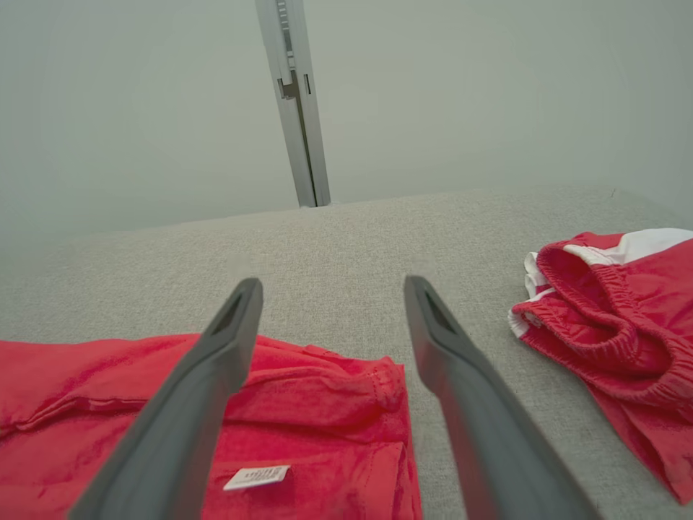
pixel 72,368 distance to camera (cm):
24.3
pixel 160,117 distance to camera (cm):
69.4
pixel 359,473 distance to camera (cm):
16.9
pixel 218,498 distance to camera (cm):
17.9
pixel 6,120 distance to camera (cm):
68.6
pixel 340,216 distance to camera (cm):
45.5
